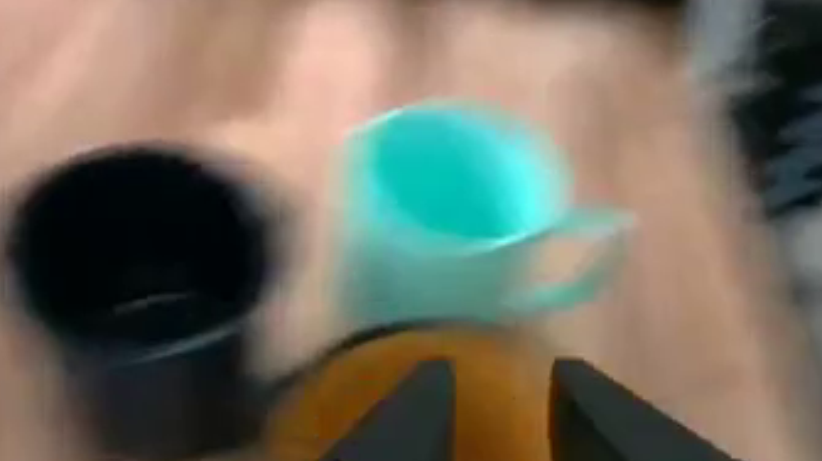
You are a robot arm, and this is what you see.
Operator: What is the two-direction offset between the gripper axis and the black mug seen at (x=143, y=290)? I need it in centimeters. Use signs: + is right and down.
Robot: [-15.0, 8.4]
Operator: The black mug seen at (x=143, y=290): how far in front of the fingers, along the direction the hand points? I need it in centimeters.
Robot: 24.5
